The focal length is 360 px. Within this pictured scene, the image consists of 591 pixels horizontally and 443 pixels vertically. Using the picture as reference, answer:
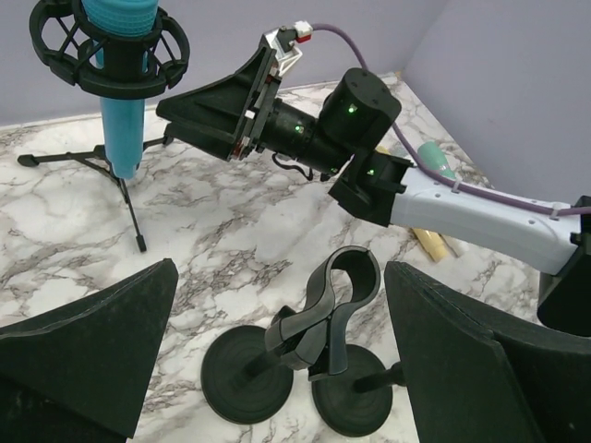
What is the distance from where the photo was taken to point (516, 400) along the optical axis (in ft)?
0.208

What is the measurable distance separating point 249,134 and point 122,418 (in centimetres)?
30.7

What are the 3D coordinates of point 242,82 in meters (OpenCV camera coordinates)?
(-0.054, -0.140, 0.353)

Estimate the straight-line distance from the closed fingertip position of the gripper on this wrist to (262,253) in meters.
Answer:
0.374

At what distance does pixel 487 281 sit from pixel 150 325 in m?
0.666

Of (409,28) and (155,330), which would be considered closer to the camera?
(155,330)

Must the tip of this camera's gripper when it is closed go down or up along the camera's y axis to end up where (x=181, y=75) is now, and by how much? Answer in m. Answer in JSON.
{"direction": "up", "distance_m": 0.123}

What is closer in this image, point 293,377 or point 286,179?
point 293,377

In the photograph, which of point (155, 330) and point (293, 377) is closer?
point (155, 330)

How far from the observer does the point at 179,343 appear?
0.420 m

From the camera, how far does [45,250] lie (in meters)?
0.420

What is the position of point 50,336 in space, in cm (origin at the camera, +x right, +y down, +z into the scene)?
(-5.1, 2.3, 7.4)

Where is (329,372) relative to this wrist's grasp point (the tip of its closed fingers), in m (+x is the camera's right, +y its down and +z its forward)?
(0.026, 0.073, 0.076)

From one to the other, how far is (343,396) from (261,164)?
36.9 cm

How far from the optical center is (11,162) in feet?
1.503

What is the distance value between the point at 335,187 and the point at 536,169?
1.938ft

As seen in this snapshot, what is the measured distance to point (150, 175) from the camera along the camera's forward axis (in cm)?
51.9

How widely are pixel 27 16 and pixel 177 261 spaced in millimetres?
322

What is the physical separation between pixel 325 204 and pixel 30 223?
40.9 centimetres

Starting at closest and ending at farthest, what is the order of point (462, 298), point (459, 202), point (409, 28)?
point (462, 298)
point (459, 202)
point (409, 28)

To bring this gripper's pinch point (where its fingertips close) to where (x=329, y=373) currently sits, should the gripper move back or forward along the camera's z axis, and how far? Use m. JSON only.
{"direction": "forward", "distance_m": 0.076}

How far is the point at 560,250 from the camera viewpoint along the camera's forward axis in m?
0.342

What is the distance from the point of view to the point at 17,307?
38.1 cm

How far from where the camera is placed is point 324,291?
24.9 centimetres

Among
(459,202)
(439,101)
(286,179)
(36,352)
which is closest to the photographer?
(36,352)

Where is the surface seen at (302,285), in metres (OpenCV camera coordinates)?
(0.006, 0.085, 0.516)

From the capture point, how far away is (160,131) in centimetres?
56.6
